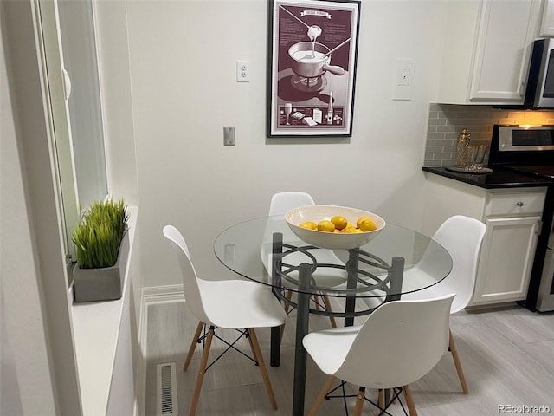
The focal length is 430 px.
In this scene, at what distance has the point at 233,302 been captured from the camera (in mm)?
2043

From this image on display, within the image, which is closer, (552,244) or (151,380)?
(151,380)

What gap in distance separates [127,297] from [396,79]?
7.55 ft

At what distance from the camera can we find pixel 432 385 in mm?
2188

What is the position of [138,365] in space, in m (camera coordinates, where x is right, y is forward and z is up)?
(-0.66, 2.04, -0.75)

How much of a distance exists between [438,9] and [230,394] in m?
2.77

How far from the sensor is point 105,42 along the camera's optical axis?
2.34 metres

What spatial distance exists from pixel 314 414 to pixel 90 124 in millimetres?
1661

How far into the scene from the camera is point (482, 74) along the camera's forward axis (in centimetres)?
279

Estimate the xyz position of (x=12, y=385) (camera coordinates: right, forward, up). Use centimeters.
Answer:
(-31, 50, -21)

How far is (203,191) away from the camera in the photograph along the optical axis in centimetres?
287

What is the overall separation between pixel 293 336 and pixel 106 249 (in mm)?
1529

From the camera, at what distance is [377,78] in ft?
9.71

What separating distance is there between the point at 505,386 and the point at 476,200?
112cm

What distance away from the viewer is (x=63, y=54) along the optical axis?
1.56 m

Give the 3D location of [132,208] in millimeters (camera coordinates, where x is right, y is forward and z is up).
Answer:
(-864, 2545, -3)

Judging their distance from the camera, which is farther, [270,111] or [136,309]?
[270,111]

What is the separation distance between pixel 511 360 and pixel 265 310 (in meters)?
1.48

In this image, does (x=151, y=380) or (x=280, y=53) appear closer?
(x=151, y=380)

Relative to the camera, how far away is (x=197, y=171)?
282 centimetres

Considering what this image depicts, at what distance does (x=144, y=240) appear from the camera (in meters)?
2.87
